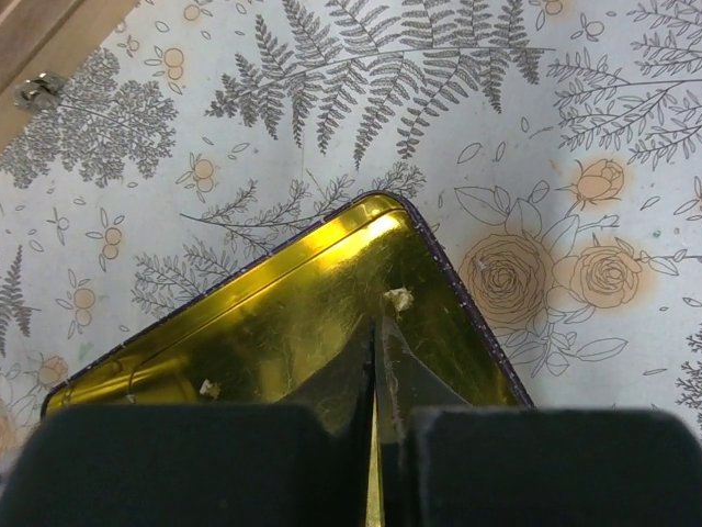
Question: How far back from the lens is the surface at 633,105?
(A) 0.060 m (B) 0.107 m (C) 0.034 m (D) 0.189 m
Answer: (D)

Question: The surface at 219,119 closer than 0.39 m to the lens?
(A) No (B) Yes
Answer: (B)

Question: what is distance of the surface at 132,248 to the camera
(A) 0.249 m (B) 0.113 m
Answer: (A)

